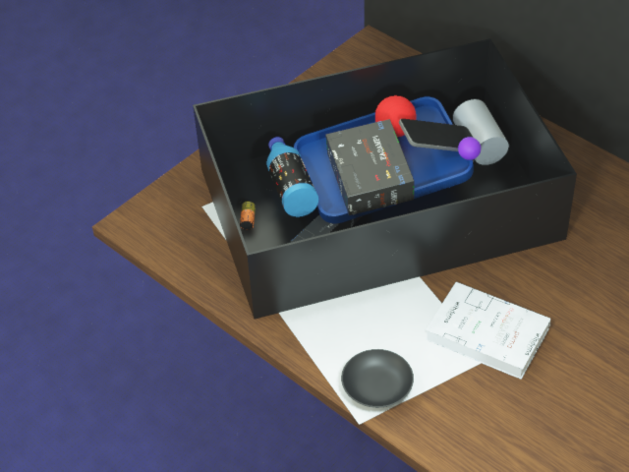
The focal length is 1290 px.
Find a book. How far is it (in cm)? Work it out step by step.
Pixel: (487, 329)
Edges: (439, 309), (536, 349)
Span in the image = sqrt((536 - 439)^2 + (349 - 309)^2) = 105 px
Physical span: about 18.2 cm
Depth = focal length * physical span / span in the image = 1290 * 18.2 / 105 = 223.6 cm
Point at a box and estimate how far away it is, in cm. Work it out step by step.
Pixel: (370, 167)
Edges: (360, 125), (380, 206)
Span in the image = sqrt((380 - 360)^2 + (206 - 125)^2) = 83 px
Physical span: about 16.2 cm
Depth = focal length * physical span / span in the image = 1290 * 16.2 / 83 = 251.8 cm
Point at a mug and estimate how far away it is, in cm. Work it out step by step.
Pixel: (482, 130)
Edges: (465, 103), (495, 161)
Span in the image = sqrt((495 - 465)^2 + (161 - 103)^2) = 65 px
Physical span: about 12.9 cm
Depth = focal length * physical span / span in the image = 1290 * 12.9 / 65 = 256.0 cm
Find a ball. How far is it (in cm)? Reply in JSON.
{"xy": [469, 148], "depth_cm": 237.4}
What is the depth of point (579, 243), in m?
2.387
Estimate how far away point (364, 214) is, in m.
2.382
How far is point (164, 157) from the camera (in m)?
3.922
